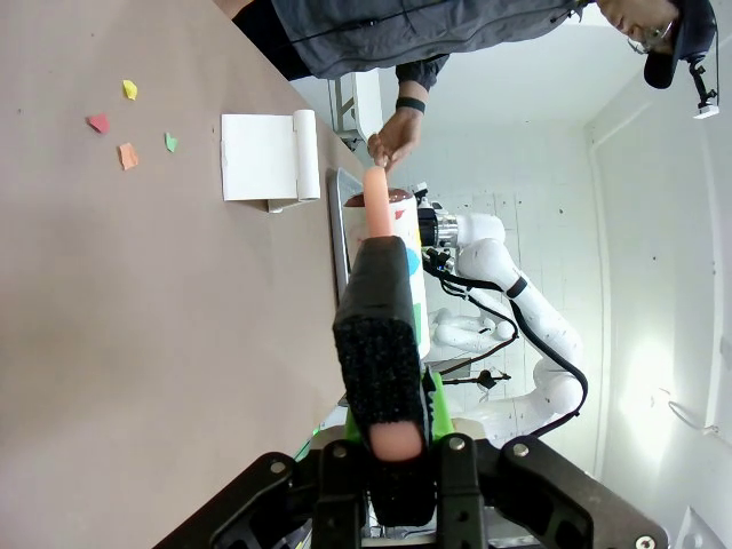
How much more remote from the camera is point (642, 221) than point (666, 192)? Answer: 1.5 ft
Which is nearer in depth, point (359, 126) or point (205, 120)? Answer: point (205, 120)
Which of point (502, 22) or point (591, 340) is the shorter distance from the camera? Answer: point (502, 22)
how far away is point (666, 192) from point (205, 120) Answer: 10.6 ft
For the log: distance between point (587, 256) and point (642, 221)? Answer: 3.4 ft
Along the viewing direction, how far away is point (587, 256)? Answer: 13.0 ft
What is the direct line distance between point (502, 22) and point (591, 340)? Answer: 13.4 ft
